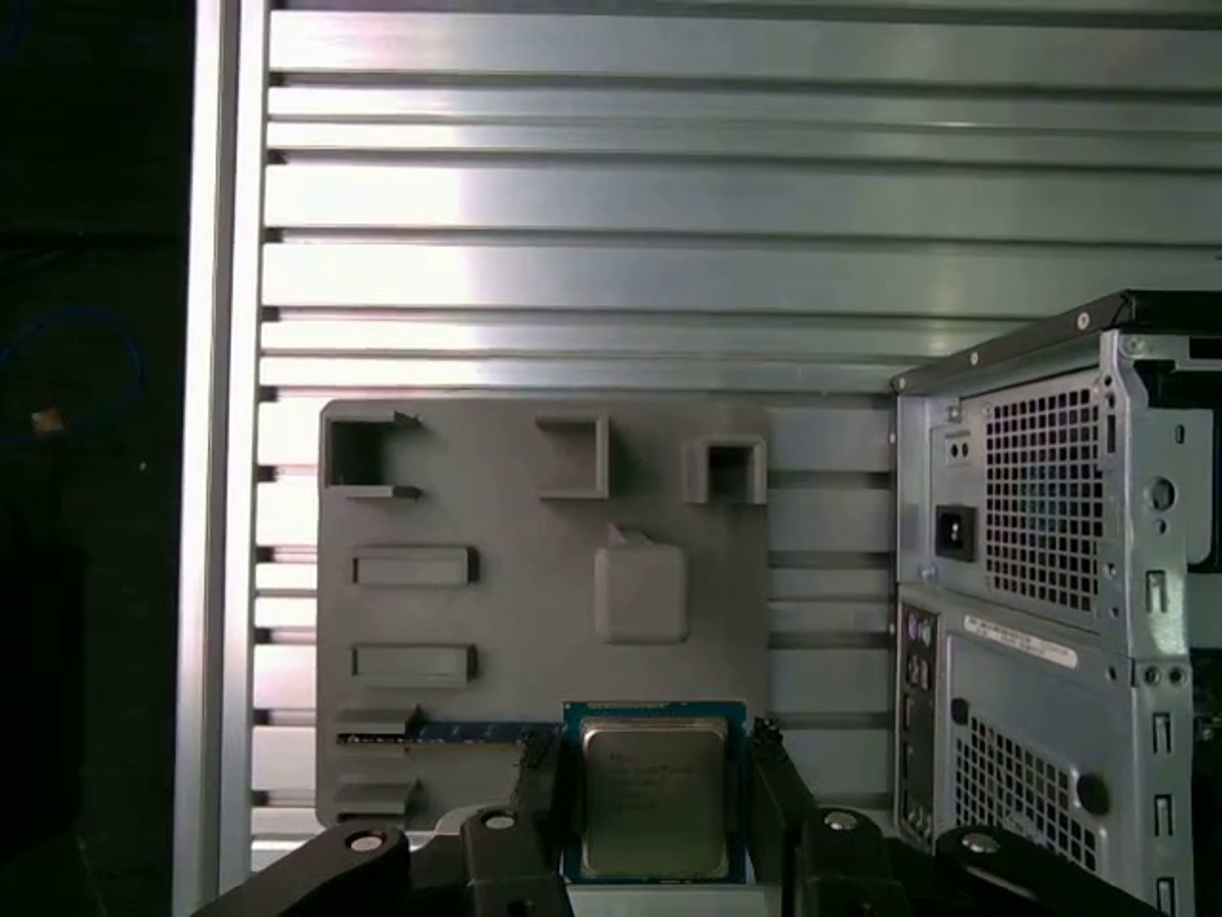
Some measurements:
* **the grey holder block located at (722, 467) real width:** 0.036 meters
